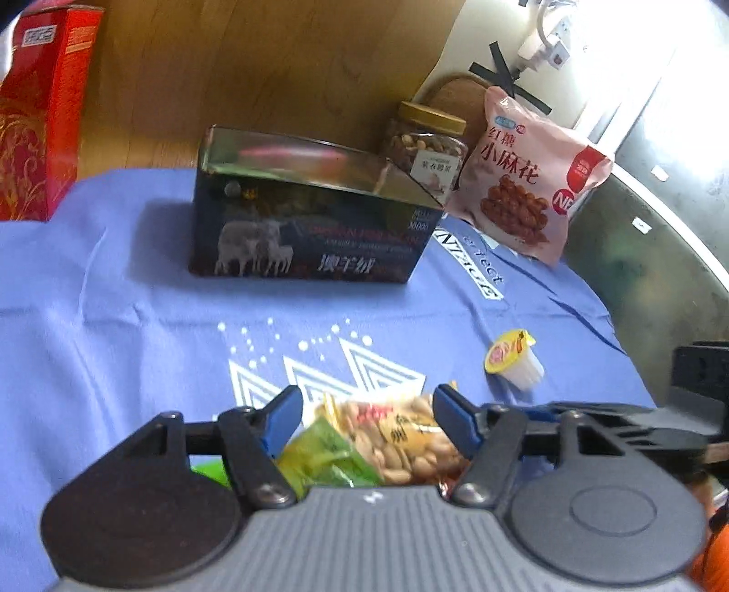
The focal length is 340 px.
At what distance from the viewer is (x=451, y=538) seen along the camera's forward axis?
0.158ft

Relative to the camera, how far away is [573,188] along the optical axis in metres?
0.439

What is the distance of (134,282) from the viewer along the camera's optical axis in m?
0.194

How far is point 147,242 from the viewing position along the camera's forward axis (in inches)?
8.88

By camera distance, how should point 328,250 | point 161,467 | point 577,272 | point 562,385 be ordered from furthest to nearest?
point 577,272 → point 562,385 → point 328,250 → point 161,467

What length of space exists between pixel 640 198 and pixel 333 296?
2.086 ft

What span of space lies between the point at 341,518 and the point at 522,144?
52.7cm

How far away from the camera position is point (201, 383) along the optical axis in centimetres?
17.4

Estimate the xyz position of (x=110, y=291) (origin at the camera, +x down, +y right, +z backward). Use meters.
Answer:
(-0.015, -0.177, -0.179)

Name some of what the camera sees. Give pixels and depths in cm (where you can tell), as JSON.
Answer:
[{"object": "dark tin", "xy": [315, 213], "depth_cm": 23.5}, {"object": "blue cloth", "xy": [114, 318], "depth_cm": 16.9}, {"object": "peanut packet", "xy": [401, 437]}]

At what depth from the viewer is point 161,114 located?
0.924ft

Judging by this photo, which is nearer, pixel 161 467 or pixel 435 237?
pixel 161 467

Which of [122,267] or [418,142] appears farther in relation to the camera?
[418,142]

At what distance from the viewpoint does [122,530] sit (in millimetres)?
39

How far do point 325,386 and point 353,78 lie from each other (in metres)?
0.367

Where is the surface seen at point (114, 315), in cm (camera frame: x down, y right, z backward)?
(0.1, -16.5, -17.0)

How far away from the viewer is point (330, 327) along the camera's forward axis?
0.810 feet

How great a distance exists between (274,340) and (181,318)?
65mm
